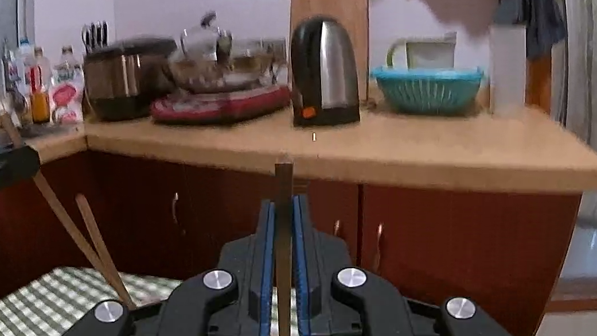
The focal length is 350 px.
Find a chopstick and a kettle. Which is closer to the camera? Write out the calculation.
Chopstick: at (105, 267), depth ≈ 23.8 cm
Kettle: at (325, 84), depth ≈ 71.3 cm
Comparison: 23.8 < 71.3
Closer: chopstick
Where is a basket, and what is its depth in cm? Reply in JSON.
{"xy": [414, 91], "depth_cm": 75.7}
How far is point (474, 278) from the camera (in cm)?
48.7
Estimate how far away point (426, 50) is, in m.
0.803
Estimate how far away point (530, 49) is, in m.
0.746
